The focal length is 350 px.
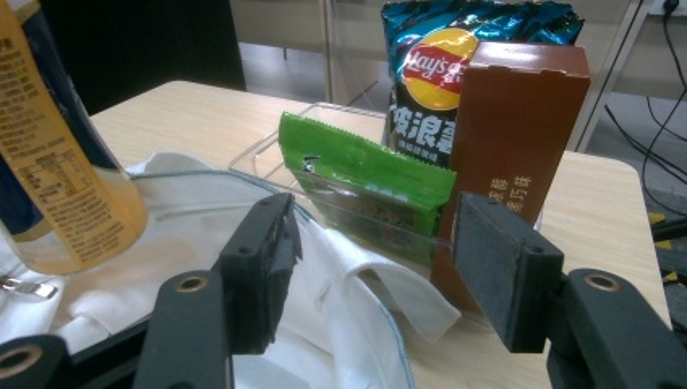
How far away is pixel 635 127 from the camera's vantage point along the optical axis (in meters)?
1.712

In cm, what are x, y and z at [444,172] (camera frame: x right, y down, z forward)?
(5.4, -1.2, 18.7)

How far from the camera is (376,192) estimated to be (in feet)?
0.709

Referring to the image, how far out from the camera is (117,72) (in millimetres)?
1241

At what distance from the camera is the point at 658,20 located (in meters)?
1.127

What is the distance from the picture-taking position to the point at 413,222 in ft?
0.759

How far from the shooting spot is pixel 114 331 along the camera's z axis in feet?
0.806

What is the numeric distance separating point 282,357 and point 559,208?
31.7cm

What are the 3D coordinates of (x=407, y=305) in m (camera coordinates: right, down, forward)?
(0.032, 0.054, 0.174)

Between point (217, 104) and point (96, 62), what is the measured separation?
2.852ft

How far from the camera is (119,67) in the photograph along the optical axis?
49.08 inches

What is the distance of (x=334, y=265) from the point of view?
0.146 m

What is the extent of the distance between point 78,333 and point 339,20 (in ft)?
5.367

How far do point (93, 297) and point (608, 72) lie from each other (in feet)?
5.324

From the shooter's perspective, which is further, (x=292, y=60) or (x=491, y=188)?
(x=292, y=60)

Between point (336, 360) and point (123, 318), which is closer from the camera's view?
point (336, 360)

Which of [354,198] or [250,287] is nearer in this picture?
[250,287]

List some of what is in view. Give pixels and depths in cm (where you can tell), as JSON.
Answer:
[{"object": "brown box", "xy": [519, 122], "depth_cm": 17.0}, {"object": "chip bag", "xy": [438, 73], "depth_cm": 25.3}, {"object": "clear tray", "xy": [268, 146]}, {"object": "green packet", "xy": [365, 174], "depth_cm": 21.4}]
